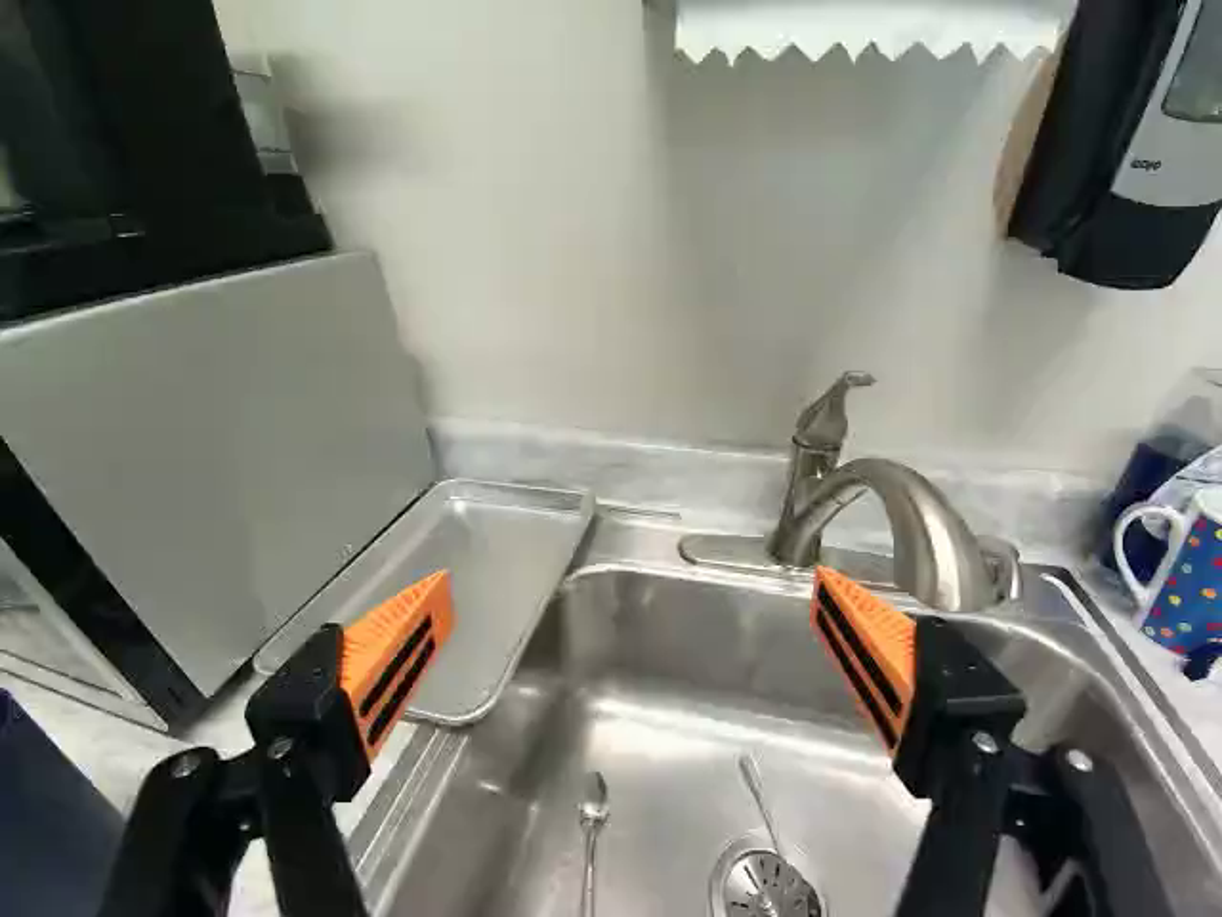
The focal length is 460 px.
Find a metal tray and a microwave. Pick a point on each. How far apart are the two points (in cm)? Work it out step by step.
Metal tray: at (506, 539), depth ≈ 57.8 cm
Microwave: at (214, 438), depth ≈ 34.9 cm
Offset across the image ≈ 19.9 cm
Depth offset = 57.8 − 34.9 = 22.9 cm
Straight-line distance = √(offset across the image² + depth offset²) = √(19.9² + 22.9²) = 30.3 cm
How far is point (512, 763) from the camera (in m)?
0.42
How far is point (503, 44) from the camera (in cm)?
42.3
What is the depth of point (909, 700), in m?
0.12
